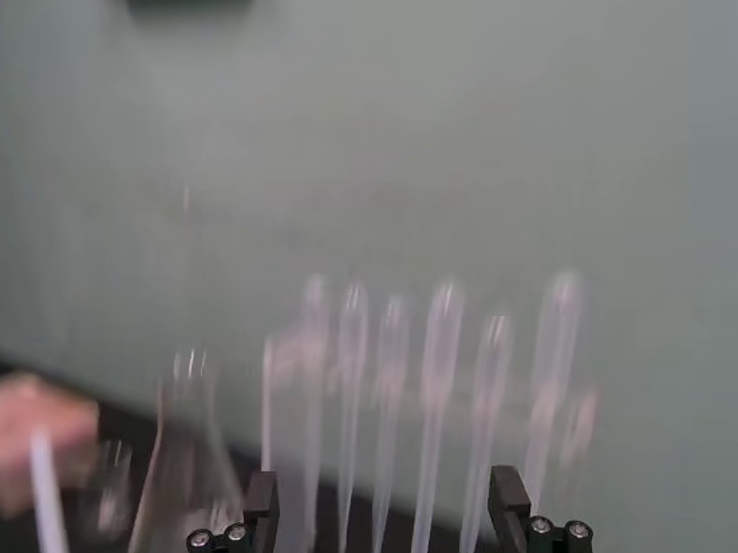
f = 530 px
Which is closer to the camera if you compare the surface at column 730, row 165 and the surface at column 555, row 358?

surface at column 730, row 165

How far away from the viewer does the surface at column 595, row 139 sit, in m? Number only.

0.569

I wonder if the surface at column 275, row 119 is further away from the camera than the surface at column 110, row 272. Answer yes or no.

No.

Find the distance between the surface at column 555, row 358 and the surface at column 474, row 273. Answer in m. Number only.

0.138

